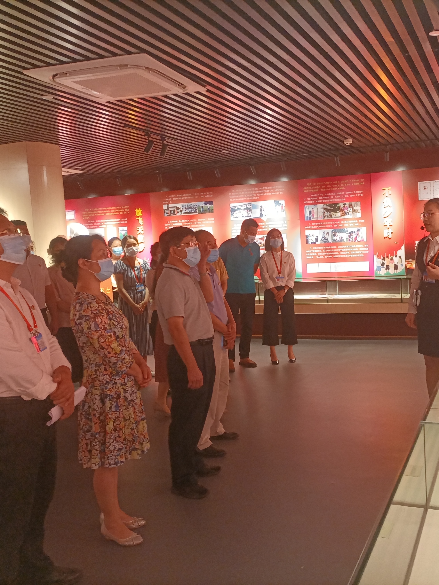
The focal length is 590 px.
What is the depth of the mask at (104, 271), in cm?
293.0
